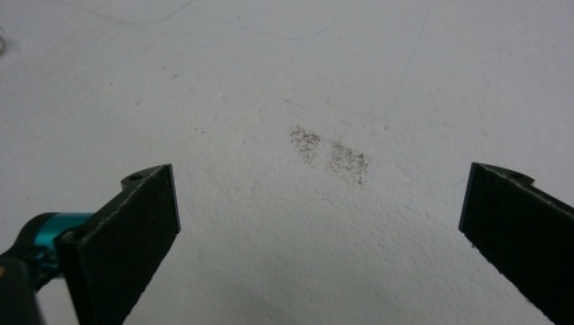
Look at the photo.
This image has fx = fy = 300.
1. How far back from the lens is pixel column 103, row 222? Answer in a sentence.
Pixel column 103, row 222 appears at a camera distance of 6.1 cm.
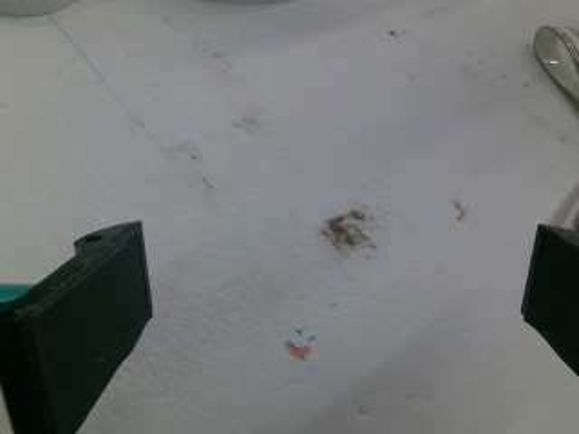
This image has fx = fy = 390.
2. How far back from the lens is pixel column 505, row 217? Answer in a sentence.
Pixel column 505, row 217 appears at a camera distance of 17.8 cm.
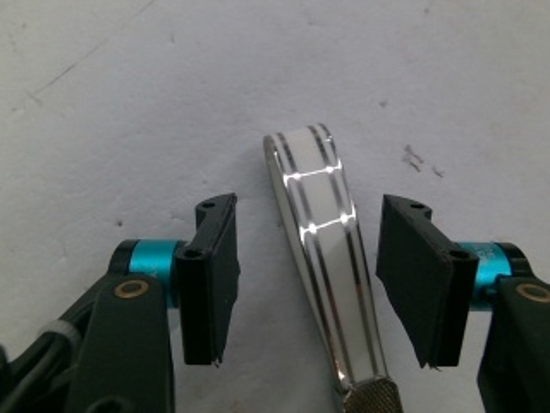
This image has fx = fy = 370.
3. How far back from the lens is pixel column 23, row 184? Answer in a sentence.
Pixel column 23, row 184 appears at a camera distance of 10.8 cm.
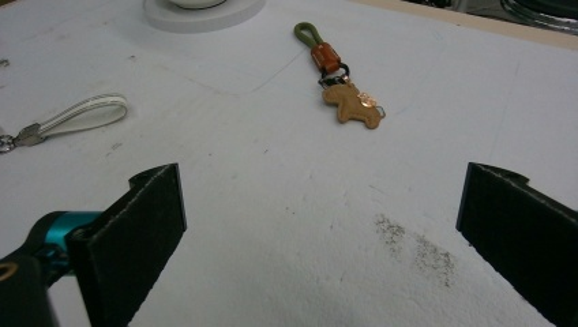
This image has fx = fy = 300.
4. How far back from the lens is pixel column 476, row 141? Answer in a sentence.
Pixel column 476, row 141 appears at a camera distance of 23.2 cm.
